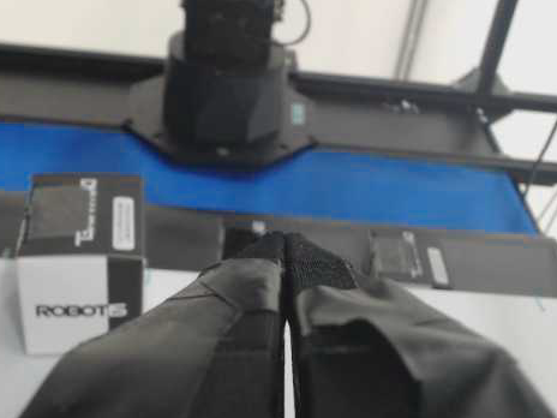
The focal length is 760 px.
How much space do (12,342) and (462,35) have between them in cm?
139.9

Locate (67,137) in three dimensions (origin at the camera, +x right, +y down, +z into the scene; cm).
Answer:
(-21.2, -7.2, 77.5)

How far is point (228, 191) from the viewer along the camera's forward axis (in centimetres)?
73.3

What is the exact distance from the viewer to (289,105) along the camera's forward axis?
0.88 metres

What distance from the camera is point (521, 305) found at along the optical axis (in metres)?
0.40

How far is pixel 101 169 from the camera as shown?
734mm

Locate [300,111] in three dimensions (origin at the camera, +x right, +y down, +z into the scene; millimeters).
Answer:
(25, -111, 867)

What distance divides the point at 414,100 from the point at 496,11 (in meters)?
0.14

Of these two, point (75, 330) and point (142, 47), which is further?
point (142, 47)

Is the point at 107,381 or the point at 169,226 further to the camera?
the point at 169,226

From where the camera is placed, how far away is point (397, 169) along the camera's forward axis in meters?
0.81

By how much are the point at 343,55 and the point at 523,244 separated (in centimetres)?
102.4

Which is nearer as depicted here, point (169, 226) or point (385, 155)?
point (169, 226)

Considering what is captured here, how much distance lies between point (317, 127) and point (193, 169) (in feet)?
0.59

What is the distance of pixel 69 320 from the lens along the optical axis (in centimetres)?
32.6

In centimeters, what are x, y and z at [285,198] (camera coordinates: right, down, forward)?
(0.6, -1.0, 73.3)

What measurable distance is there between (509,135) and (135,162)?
3.963 ft

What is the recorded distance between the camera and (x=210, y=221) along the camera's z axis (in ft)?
1.97

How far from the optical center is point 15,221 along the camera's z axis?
0.57 metres

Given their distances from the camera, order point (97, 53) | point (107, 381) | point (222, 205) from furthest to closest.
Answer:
point (97, 53) > point (222, 205) > point (107, 381)

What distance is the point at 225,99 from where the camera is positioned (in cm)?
76.3

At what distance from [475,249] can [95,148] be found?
0.38m

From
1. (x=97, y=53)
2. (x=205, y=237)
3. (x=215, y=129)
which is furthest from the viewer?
(x=97, y=53)
